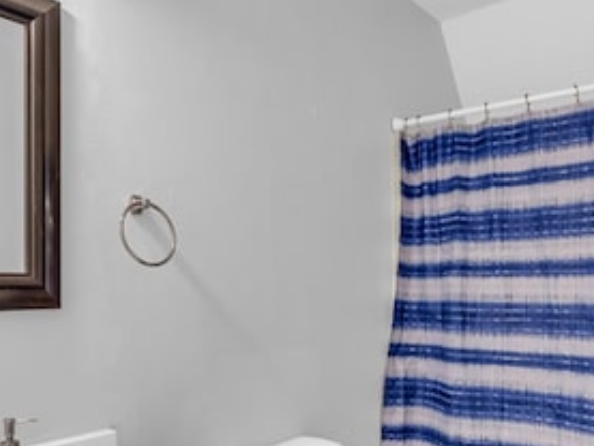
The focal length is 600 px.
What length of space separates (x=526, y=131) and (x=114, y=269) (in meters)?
1.43

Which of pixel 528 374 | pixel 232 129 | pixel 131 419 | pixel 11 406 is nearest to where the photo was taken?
pixel 11 406

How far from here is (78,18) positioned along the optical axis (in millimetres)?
1273

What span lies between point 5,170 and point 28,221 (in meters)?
0.10

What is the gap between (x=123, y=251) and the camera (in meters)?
1.31

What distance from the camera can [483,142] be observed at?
82.8 inches

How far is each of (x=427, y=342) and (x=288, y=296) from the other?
2.19ft

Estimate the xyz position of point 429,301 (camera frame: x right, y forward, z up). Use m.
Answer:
(0.48, 2.16, -0.29)

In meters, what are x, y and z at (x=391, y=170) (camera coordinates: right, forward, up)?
(0.35, 2.27, 0.19)

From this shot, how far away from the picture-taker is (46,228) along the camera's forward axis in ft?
3.82

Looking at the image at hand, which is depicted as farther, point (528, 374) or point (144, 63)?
point (528, 374)

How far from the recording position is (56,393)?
1169 mm

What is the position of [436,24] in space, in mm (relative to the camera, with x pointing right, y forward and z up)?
(567, 2528, 800)

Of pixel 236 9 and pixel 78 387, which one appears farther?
pixel 236 9

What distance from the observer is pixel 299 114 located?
184 centimetres

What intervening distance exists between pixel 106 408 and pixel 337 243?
0.96 metres

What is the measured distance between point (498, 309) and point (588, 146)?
1.93 ft

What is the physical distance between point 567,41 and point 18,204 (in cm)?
202

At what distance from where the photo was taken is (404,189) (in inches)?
89.4

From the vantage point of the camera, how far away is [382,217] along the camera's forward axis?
2225 millimetres

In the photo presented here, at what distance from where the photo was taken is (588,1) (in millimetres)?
2218

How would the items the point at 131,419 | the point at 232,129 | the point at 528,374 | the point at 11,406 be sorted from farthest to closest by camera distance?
the point at 528,374, the point at 232,129, the point at 131,419, the point at 11,406

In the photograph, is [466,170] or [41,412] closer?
[41,412]
